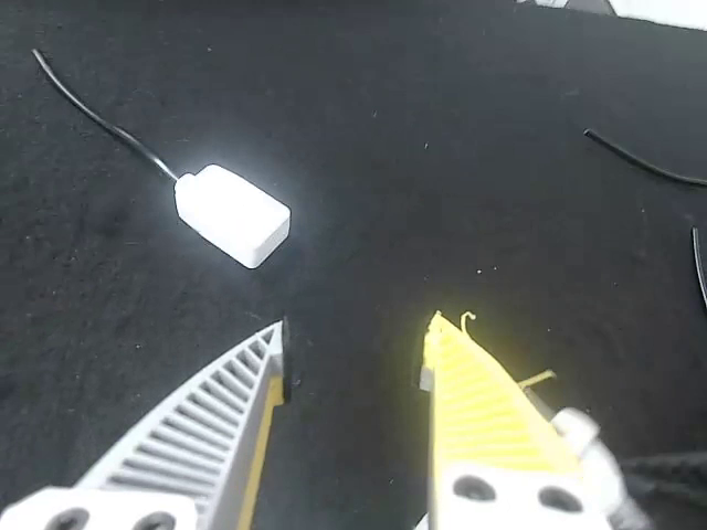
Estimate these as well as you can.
Question: Work out how much farther the spot at column 384, row 54 lies from the camera than the spot at column 40, row 186 does.
a) 66 millimetres b) 101 millimetres
Answer: b

Question: depth of the outlet socket seen at column 233, row 215
a) 104 millimetres b) 226 millimetres c) 490 millimetres d) 1061 millimetres
Answer: b

Question: The spot at column 589, row 371 — depth?
a) 355 millimetres b) 234 millimetres c) 538 millimetres d) 154 millimetres
Answer: b

Question: how far away is the spot at column 41, row 157 from the camera in this shot
a) 252 millimetres b) 175 millimetres
Answer: a

Question: From the camera, how far is the spot at column 646, row 455?
a) 100 millimetres b) 215 millimetres
Answer: b

Question: Is the spot at column 465, row 36 more remote from the camera than the spot at column 255, row 152?
a) No b) Yes
Answer: b

